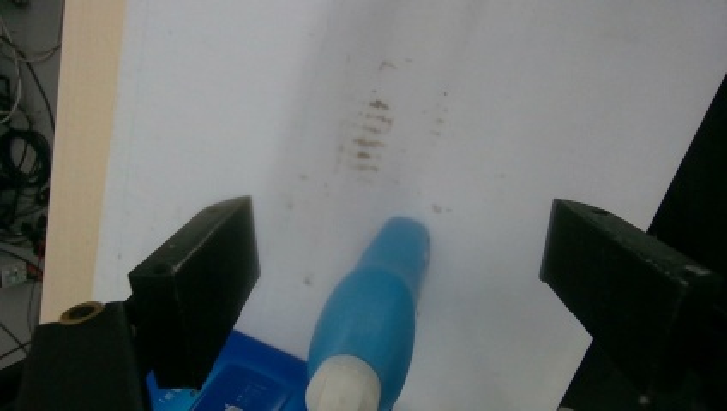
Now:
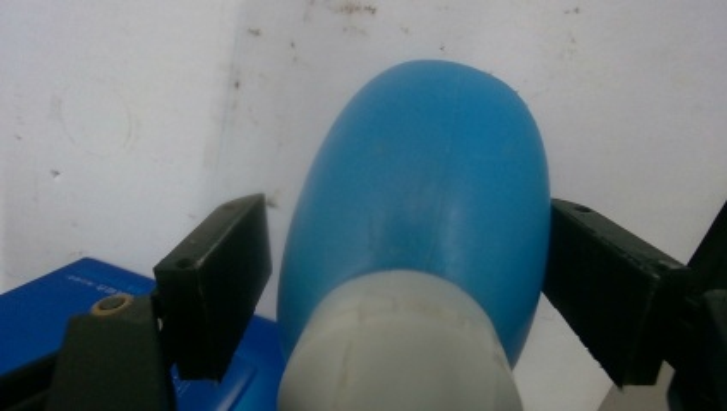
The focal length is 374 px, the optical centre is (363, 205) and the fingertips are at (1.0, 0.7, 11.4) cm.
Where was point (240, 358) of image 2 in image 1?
[279, 383]
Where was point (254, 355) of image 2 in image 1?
[290, 382]
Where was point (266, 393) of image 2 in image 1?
[297, 407]
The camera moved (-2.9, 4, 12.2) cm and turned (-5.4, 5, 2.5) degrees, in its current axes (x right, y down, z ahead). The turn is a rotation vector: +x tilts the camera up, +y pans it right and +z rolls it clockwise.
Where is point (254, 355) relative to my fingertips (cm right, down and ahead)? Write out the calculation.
In image 1: (290, 382)
Lens distortion: small, but there's too little parallax to triangulate reliably
Depth ≈ 23.1 cm
Right of the camera = (x - centre x) × depth / focal length = (254 - 363) × 23.1 / 374 = -6.7 cm
Down from the camera = (y - centre y) × depth / focal length = (355 - 205) × 23.1 / 374 = 9.3 cm
Offset = (right, down, depth) - fingertips = (-6.7, 9.3, 23.1) - (1.0, 0.7, 11.4) = (-7.7, 8.6, 11.7) cm
Between the fingers? no
